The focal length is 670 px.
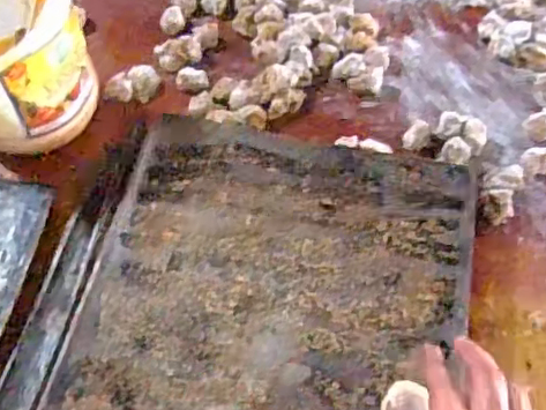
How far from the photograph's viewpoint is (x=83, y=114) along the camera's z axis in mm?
725

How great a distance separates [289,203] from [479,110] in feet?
0.89

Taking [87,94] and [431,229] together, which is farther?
[87,94]

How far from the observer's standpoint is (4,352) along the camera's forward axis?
2.003ft

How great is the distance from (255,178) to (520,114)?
319 mm

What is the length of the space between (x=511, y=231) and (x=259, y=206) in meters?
0.26

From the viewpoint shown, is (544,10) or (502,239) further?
(544,10)

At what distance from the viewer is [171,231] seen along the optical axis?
24.50 inches

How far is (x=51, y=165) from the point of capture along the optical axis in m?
0.70

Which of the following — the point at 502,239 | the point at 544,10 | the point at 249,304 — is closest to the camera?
the point at 249,304

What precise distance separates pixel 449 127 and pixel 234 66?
10.18 inches

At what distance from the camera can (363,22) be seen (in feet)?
2.63

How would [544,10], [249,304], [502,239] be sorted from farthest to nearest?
[544,10], [502,239], [249,304]

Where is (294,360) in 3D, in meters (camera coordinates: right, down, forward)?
(0.018, 0.129, 0.569)

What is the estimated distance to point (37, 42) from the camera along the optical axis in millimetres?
602

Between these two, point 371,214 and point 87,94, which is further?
point 87,94

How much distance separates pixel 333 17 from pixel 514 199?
0.983ft

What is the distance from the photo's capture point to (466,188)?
2.169 feet

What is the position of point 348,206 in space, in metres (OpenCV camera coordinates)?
(0.072, 0.000, 0.648)

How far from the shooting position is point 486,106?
0.76m

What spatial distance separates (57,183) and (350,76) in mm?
344

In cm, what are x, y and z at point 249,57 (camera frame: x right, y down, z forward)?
(-2.8, -17.7, 79.2)

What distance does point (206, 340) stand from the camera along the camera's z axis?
1.896 feet
